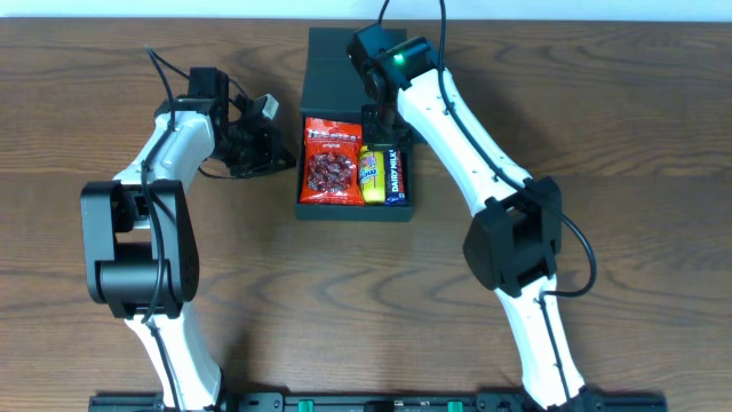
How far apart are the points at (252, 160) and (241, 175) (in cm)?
5.3
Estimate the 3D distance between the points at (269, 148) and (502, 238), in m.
0.426
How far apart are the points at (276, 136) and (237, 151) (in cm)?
6.8
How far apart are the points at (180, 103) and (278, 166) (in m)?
0.213
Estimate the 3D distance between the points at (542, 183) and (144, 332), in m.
0.446
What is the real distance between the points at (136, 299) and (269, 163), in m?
0.345
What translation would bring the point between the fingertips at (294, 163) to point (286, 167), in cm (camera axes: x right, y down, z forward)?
-0.9, 1.0, -3.1
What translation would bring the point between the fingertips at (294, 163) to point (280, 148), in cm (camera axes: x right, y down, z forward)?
-1.8, -2.2, -3.9
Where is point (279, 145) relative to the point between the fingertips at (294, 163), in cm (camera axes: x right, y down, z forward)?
-1.9, -2.5, -4.4
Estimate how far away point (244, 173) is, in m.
0.855
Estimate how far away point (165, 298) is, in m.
0.514
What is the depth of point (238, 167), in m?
0.856
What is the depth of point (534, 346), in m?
0.625
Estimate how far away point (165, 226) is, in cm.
49.8
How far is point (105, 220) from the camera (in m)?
0.496
